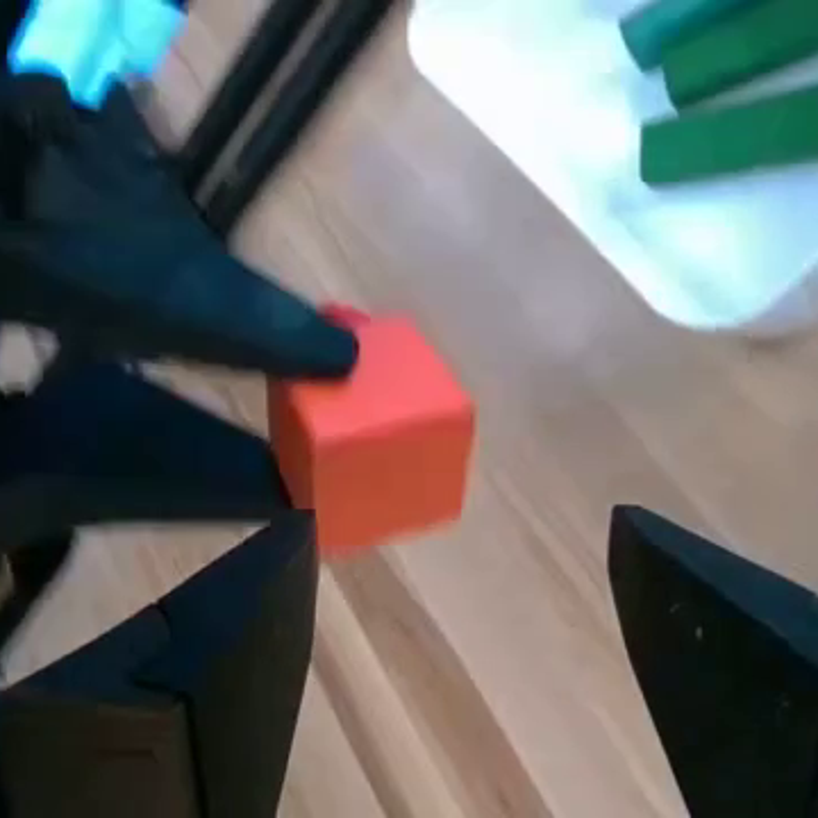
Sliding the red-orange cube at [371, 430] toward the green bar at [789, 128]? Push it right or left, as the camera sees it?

right

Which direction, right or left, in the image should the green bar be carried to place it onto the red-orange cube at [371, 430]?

left

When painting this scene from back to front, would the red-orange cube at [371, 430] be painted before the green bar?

no

